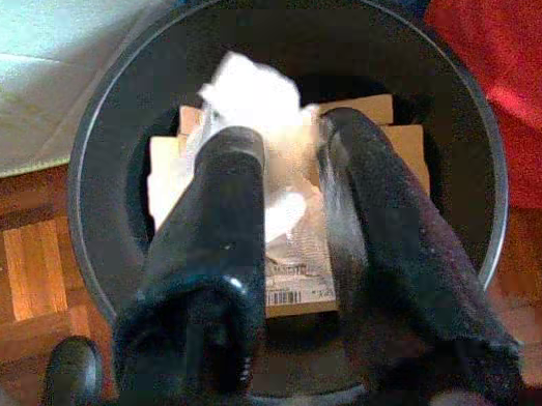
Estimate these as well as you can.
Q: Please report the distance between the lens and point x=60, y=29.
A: About 30.5 centimeters
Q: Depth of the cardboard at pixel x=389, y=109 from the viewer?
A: About 35.4 centimeters
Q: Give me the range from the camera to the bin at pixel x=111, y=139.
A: About 31.7 centimeters
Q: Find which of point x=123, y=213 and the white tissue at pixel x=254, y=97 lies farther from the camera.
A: Point x=123, y=213
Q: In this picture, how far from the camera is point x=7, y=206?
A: About 61.1 centimeters
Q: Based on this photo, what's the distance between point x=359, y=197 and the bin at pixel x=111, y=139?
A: About 28.9 centimeters
